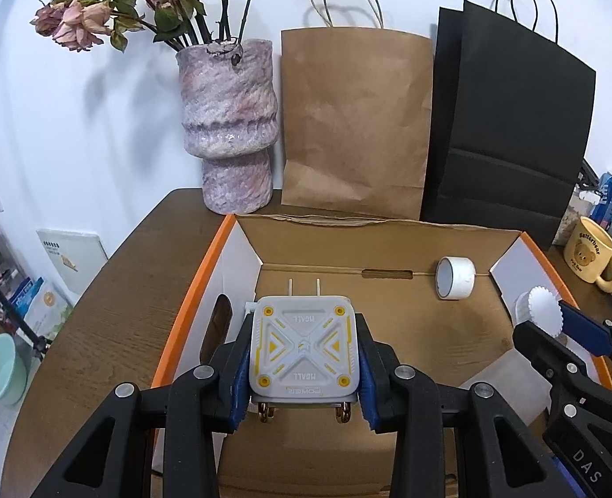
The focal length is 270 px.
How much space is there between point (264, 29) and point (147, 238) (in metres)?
0.347

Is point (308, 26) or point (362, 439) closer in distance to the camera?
point (362, 439)

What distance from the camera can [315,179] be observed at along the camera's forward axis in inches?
14.86

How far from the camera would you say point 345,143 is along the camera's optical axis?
33.8 centimetres

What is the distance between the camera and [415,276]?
284mm

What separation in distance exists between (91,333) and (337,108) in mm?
394

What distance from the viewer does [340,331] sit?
3.71 inches

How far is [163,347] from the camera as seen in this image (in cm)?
21.0

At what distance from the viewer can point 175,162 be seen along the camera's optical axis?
1.470 ft

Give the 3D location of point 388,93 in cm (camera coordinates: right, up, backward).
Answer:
(10.5, 19.5, -29.2)

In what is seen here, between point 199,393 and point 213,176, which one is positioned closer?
point 199,393

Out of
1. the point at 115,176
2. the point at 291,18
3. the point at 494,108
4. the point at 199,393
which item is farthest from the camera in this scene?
the point at 115,176

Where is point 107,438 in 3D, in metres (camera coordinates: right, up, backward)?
(-0.052, -0.050, -0.043)

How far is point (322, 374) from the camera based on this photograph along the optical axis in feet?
0.279

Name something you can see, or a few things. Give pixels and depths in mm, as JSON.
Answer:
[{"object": "mottled pink vase", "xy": [228, 129], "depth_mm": 289}, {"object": "brown counter", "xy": [129, 270], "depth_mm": 285}, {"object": "square white charger", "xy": [303, 352], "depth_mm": 90}, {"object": "open cardboard box", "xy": [394, 239], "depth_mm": 260}, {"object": "black paper bag", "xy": [508, 124], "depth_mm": 243}, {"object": "brown paper bag", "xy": [356, 124], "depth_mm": 322}]

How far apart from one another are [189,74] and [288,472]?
1.266 feet

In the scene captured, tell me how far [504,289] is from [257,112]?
0.356 meters

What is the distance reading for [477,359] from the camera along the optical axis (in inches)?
7.78
